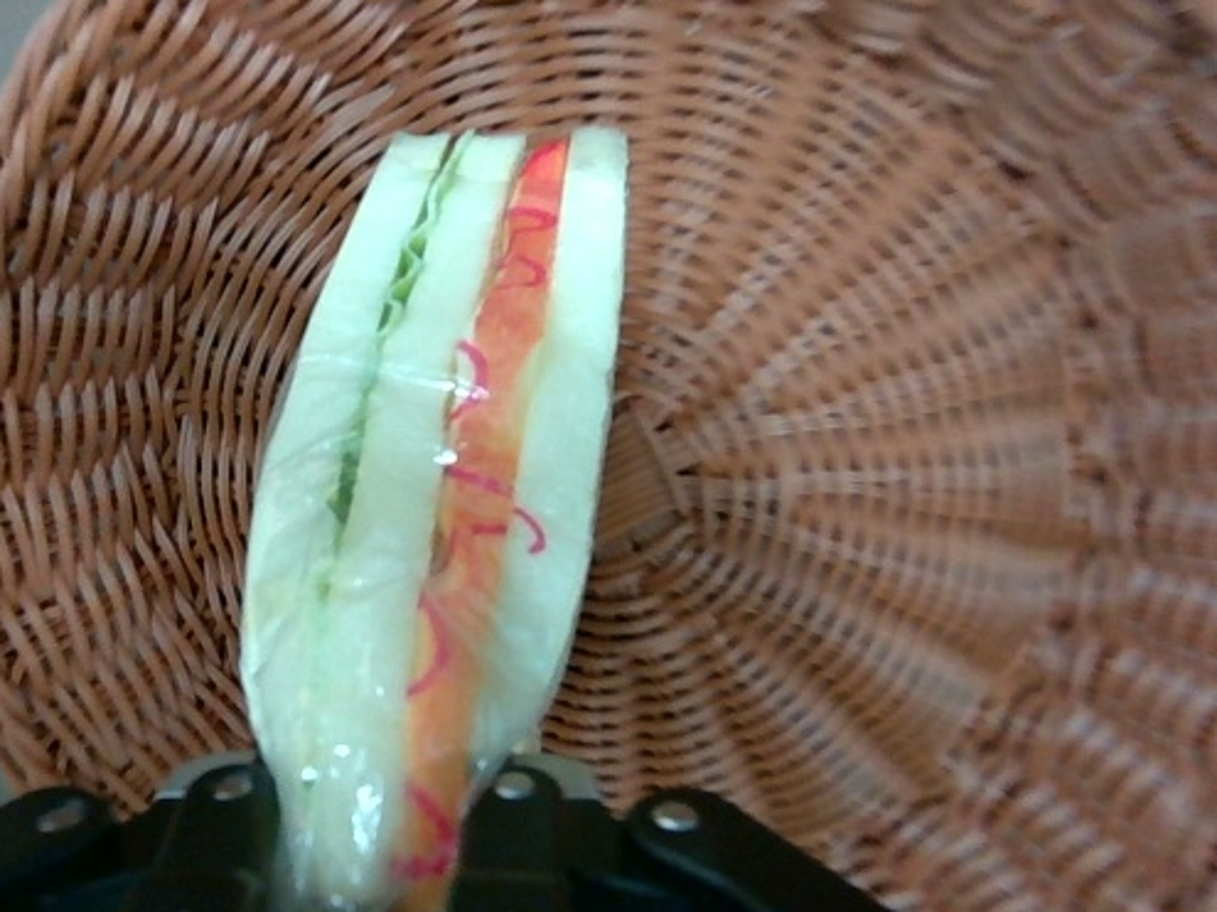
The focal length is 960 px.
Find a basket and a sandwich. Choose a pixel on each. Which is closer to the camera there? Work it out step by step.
Basket: pixel (859, 298), depth: about 20.8 cm
Sandwich: pixel (431, 542), depth: about 13.2 cm
Depths: 13.2 < 20.8
Closer to the camera: sandwich
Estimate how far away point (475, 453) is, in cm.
13.8
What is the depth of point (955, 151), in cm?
20.4
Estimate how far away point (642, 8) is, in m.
0.21
